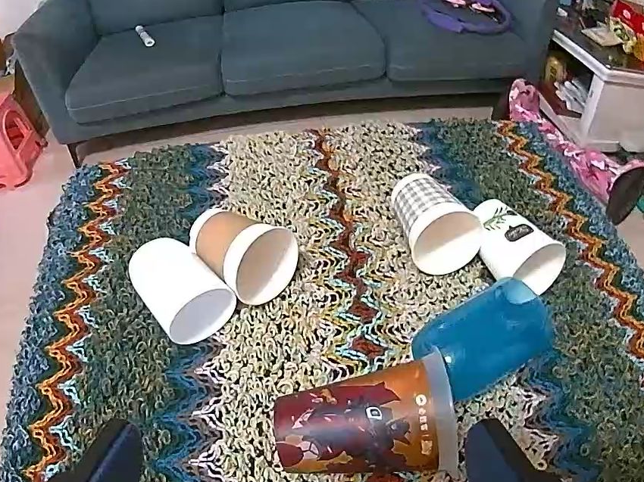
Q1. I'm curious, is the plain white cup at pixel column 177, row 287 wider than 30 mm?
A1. yes

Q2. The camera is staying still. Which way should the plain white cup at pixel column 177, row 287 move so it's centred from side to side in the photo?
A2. right

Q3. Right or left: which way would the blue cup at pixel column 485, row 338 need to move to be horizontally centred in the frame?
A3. left

